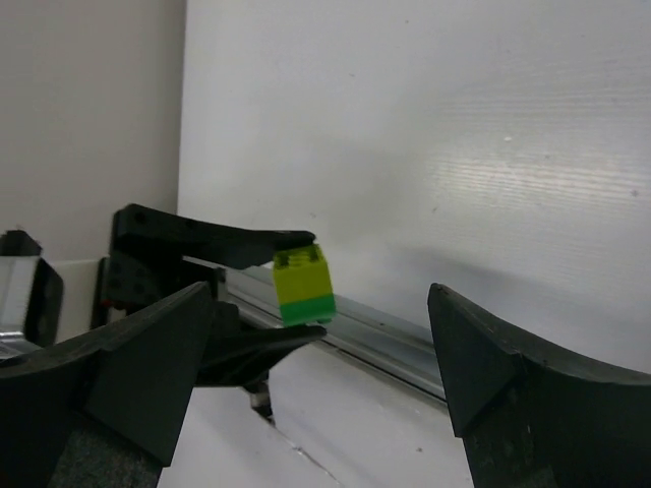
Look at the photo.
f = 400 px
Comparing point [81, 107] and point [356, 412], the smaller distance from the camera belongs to point [356, 412].
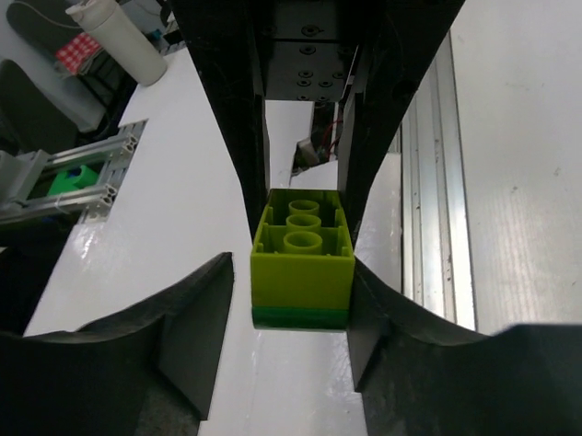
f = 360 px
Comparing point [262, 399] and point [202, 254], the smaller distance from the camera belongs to point [262, 399].
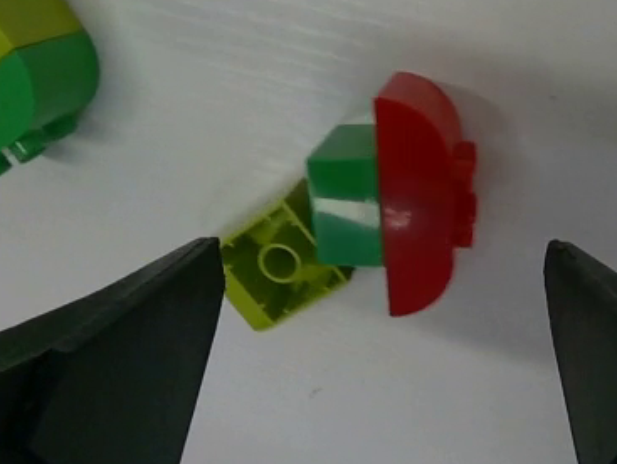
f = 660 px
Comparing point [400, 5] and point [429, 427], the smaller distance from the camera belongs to point [400, 5].
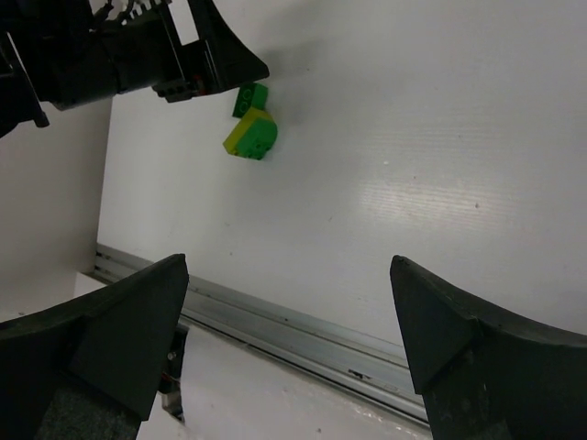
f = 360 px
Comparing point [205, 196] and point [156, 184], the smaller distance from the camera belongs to point [205, 196].
